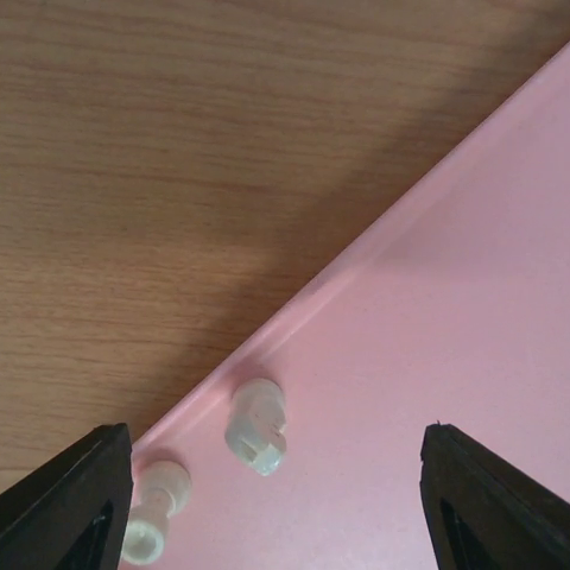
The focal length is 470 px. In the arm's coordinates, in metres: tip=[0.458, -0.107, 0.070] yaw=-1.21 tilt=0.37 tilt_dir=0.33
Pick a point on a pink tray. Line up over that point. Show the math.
Pink tray: at (515, 298)
Going straight down, the gripper lands at: (276, 392)
Offset right in the image ~ 0.076 m
Offset up in the image ~ 0.028 m
Image right, in the arm's axes = (cos(yaw), sin(yaw)) = (cos(-1.21), sin(-1.21)) = (0.353, -0.936)
Image up, in the arm's axes = (-sin(yaw), cos(yaw)) = (0.936, 0.353)
Move = offset right * image right + offset up * image up = 0.076 * (0.353, -0.936) + 0.028 * (0.936, 0.353) = (0.053, -0.061) m
Target = tip + move = (0.458, -0.107) + (0.053, -0.061) = (0.511, -0.168) m
Length of the move = sqrt(0.053**2 + (-0.061)**2) = 0.081 m
Already lined up (within 0.02 m)? 0.081 >= 0.02, so no
